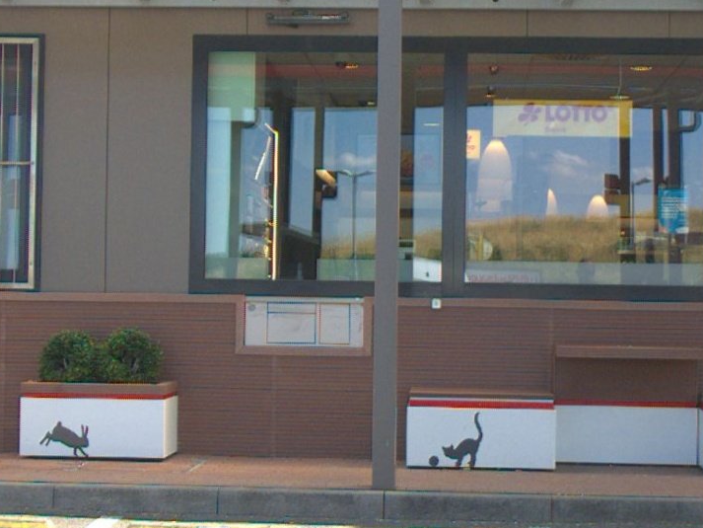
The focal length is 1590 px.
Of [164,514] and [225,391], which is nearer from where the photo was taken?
[164,514]

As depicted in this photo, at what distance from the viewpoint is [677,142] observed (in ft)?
59.9

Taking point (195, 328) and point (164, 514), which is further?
point (195, 328)

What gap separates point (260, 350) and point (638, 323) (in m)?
2.66

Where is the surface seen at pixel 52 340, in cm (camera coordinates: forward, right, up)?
(1125, -210, -52)

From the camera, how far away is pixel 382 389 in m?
9.65

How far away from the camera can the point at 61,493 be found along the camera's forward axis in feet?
31.7

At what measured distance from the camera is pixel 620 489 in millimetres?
9692

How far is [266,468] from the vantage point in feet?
34.6

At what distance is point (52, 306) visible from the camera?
448 inches

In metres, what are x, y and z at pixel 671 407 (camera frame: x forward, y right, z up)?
(11.04, 2.23, -0.95)

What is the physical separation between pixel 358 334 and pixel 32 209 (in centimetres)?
248

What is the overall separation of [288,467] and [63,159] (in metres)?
2.75

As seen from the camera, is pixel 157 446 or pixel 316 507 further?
pixel 157 446

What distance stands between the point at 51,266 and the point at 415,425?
9.40ft

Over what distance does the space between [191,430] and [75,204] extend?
175 centimetres

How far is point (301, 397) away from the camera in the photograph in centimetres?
1126

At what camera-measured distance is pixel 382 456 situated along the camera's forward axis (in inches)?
378

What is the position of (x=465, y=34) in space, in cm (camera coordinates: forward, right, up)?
(1131, 82, 156)

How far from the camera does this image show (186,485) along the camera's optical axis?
31.8 feet

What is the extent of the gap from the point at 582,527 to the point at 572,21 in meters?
3.69
